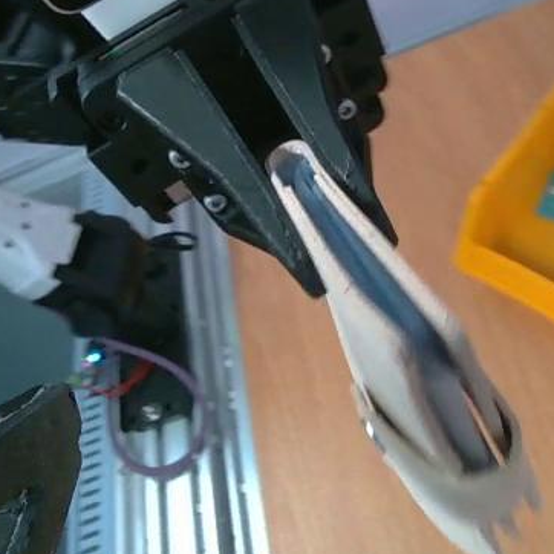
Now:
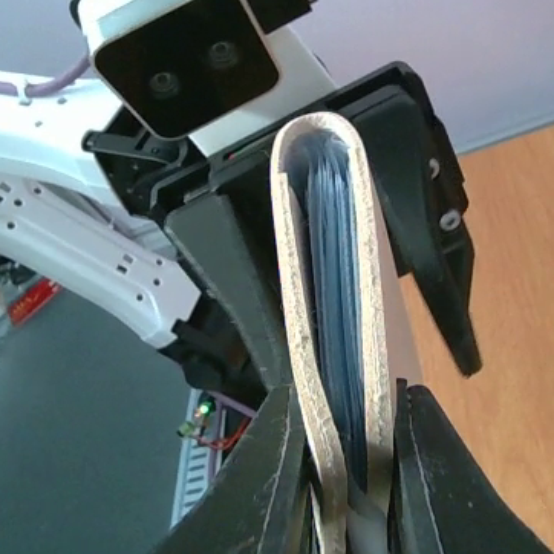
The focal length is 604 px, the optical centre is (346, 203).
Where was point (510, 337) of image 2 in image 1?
[402, 252]
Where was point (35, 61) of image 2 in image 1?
out of view
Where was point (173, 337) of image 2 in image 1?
[54, 283]
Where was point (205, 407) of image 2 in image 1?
[95, 355]
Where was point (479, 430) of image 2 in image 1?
hidden
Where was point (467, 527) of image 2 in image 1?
on the gripper
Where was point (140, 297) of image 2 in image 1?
[7, 244]
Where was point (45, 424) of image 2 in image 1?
out of view
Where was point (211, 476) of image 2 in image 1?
[109, 425]
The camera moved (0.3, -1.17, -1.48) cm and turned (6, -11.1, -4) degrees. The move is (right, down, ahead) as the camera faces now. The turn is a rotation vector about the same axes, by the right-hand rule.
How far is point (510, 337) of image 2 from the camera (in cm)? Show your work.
Same point in image 1: (402, 252)
Lens distortion: small
With the camera's turn undone = (402, 252) rotated by (-6, 11.1, 4) degrees = (519, 328)
Disparity in x = 519 - 510 = 9 px, too small to triangulate
Estimated depth ≈ 54.5 cm
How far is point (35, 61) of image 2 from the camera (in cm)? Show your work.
Same point in image 1: out of view, so can't triangulate
Estimated depth ≈ 70.2 cm
